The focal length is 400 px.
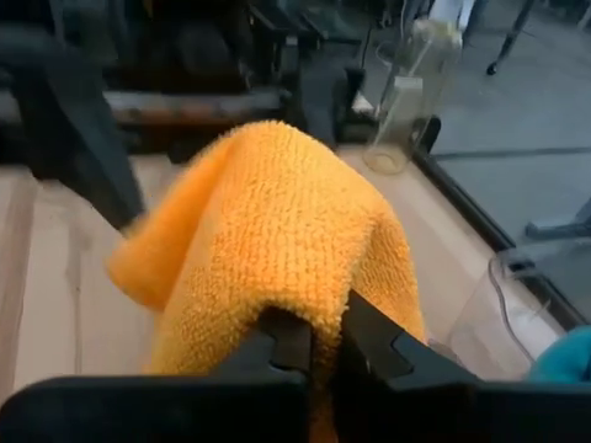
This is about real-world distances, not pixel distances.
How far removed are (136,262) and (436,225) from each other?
1.572 feet

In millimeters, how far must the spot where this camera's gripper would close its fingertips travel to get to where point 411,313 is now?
30

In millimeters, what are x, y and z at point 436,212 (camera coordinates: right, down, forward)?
(194, -13, 559)

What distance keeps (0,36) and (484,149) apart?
2.654m

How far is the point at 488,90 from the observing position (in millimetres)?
3172

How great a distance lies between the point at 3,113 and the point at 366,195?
0.473 feet

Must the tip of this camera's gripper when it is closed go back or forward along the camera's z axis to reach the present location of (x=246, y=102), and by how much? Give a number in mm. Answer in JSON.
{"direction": "forward", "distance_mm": 93}

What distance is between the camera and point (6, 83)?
14.2cm

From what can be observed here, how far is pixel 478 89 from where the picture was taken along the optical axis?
3.158 metres

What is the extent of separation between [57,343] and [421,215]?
44.5cm

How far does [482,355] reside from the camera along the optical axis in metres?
0.401

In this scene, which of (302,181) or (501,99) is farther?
(501,99)

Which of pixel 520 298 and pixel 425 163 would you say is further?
pixel 425 163

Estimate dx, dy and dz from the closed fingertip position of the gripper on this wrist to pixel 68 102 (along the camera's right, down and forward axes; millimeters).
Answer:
(-85, -60, 26)

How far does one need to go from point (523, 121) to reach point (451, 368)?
331.6cm

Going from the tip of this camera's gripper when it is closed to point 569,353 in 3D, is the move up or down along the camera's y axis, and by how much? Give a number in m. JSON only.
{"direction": "down", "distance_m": 0.091}

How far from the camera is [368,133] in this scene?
640 millimetres

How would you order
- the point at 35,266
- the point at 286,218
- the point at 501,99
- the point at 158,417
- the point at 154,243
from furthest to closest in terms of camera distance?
the point at 501,99, the point at 35,266, the point at 154,243, the point at 286,218, the point at 158,417

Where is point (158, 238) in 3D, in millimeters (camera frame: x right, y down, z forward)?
(-40, 5, 116)

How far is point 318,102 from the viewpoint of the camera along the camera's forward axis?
18.3 centimetres

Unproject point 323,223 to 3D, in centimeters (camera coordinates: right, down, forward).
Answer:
(0.6, 0.0, 9.3)

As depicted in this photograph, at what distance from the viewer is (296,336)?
0.231ft

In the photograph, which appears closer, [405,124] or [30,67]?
[30,67]

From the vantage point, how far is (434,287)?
45.6 centimetres

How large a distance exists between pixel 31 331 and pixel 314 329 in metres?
0.343

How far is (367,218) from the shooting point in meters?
0.103

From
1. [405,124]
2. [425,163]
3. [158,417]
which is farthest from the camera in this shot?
[425,163]
